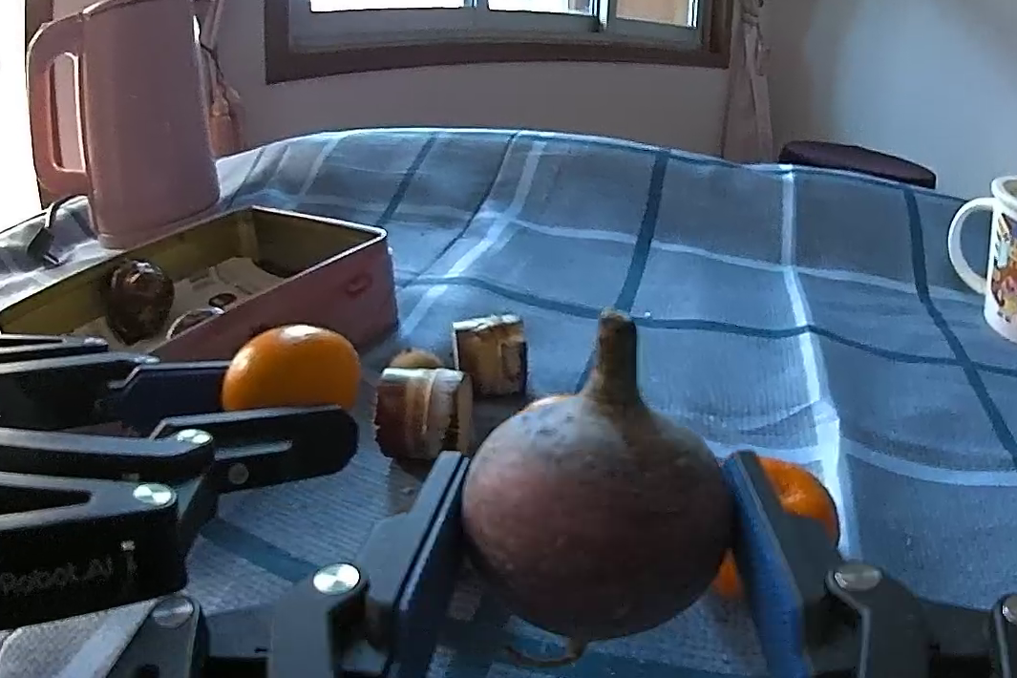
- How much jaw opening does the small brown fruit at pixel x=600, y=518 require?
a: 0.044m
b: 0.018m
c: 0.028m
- a
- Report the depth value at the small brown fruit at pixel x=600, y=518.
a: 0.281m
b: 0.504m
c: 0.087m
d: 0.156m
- c
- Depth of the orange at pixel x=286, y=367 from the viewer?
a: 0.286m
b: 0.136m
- b
